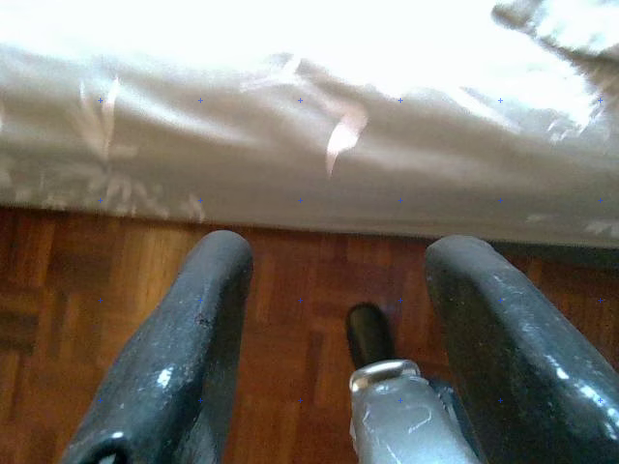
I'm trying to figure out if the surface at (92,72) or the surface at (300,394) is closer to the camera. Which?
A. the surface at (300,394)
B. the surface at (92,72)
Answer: B
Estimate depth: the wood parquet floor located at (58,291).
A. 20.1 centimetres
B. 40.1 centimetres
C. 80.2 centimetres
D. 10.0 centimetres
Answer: C
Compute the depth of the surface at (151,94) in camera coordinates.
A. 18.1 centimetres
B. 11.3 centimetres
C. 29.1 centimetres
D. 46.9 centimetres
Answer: C
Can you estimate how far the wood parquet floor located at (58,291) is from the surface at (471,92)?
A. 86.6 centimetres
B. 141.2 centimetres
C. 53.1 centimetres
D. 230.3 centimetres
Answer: A
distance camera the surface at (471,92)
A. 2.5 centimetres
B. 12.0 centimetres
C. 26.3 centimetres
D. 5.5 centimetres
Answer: C
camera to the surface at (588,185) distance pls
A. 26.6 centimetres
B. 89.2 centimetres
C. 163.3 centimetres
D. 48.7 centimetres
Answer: A
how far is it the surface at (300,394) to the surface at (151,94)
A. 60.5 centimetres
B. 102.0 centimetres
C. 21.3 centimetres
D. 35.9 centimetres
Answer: A
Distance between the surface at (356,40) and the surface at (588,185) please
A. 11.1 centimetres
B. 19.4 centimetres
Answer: B
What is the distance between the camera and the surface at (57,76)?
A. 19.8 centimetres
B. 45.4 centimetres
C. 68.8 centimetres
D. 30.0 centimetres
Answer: D
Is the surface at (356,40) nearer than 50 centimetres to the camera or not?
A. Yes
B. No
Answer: A
